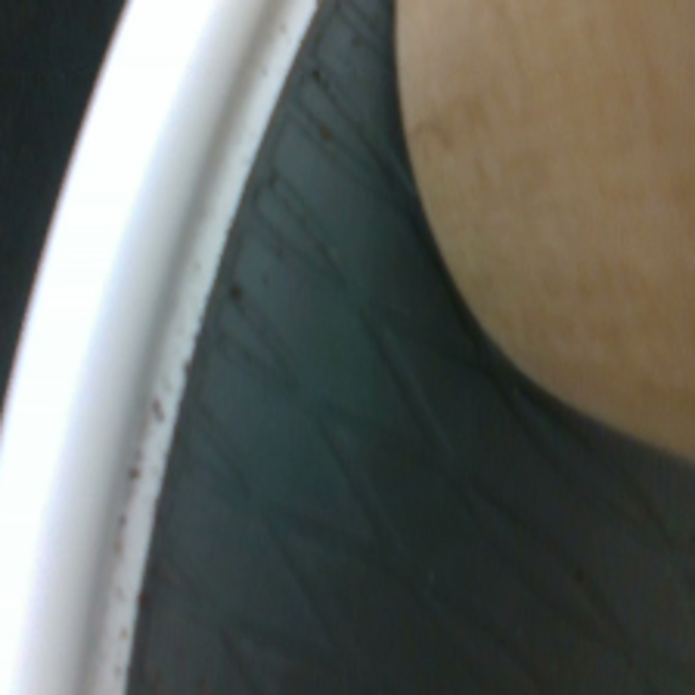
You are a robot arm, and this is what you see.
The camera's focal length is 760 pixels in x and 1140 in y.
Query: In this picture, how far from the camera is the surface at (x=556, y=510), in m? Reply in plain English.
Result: Close to 0.096 m.
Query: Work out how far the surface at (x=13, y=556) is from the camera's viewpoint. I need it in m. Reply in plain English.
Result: It's about 0.080 m away.
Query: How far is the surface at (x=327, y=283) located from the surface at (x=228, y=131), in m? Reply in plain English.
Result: roughly 0.017 m
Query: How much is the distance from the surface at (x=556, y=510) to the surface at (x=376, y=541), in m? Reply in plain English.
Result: Roughly 0.023 m.
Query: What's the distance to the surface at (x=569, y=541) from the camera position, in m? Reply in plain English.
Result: I'd say 0.096 m.
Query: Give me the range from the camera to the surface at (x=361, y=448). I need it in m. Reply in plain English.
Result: Estimated at 0.093 m.
